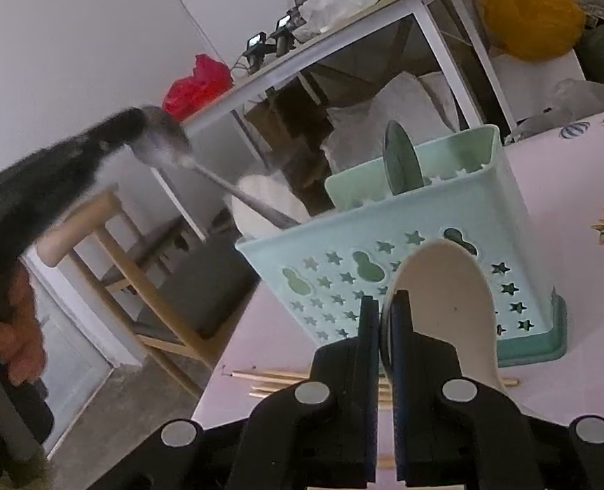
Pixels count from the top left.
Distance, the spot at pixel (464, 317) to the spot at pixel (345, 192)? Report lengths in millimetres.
183
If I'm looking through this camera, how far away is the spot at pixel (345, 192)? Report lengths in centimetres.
30.4
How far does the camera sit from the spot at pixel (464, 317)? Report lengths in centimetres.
13.4
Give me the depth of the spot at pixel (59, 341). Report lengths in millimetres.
1809
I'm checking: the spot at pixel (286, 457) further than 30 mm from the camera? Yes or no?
yes
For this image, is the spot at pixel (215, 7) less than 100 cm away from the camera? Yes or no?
no
